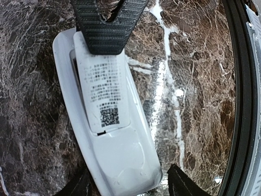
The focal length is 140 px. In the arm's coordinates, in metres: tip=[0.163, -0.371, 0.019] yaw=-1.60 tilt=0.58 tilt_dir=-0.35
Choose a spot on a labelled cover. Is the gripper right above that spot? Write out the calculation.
Labelled cover: at (102, 89)
Where the gripper would land: (130, 173)
Offset right in the image ~ -0.020 m
Offset up in the image ~ 0.055 m
Image right, in the arm's axes = (cos(yaw), sin(yaw)) = (cos(-1.60), sin(-1.60)) = (-0.029, -1.000)
Image up, in the arm's axes = (-sin(yaw), cos(yaw)) = (1.000, -0.029)
Move = offset right * image right + offset up * image up = -0.020 * (-0.029, -1.000) + 0.055 * (1.000, -0.029) = (0.056, 0.018) m
Goal = tip + move = (0.163, -0.371) + (0.056, 0.018) = (0.219, -0.353) m
Length of the move = sqrt(0.056**2 + 0.018**2) = 0.059 m
Lined up (within 0.02 m)? 0.059 >= 0.02, so no
